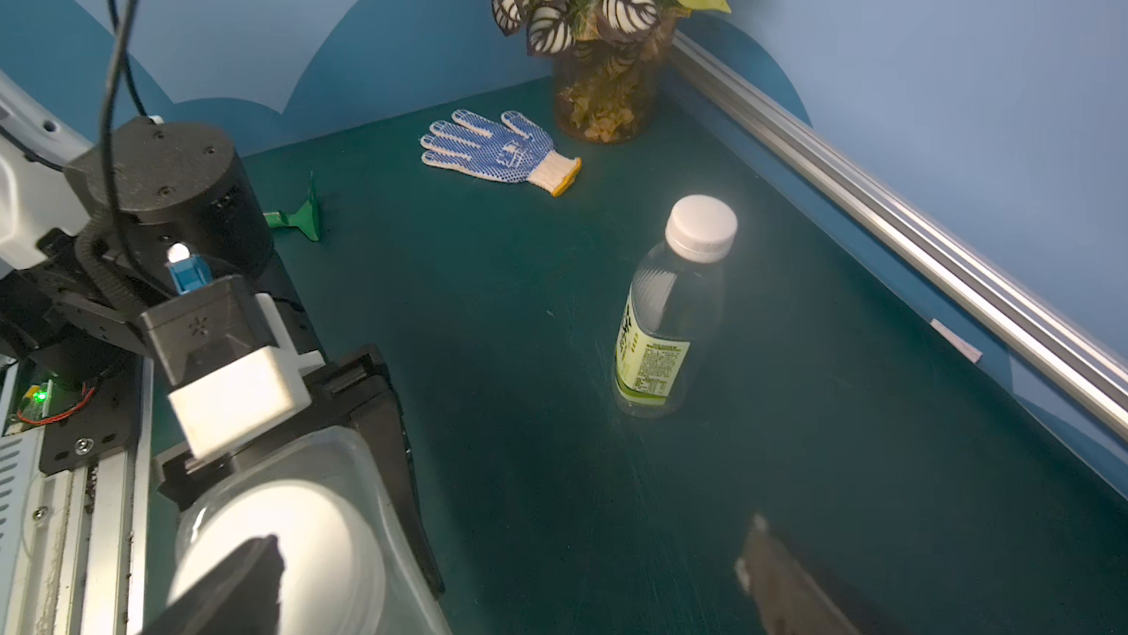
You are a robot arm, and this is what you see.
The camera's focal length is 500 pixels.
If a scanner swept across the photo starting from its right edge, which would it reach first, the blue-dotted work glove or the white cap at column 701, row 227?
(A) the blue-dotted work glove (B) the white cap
B
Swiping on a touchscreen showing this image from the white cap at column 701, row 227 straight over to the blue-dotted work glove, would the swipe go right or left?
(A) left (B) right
A
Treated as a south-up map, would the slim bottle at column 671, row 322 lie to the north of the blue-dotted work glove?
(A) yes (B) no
A
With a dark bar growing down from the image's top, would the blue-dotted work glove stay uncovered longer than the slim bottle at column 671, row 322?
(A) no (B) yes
A
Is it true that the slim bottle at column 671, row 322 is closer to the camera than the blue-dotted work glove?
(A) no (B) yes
B
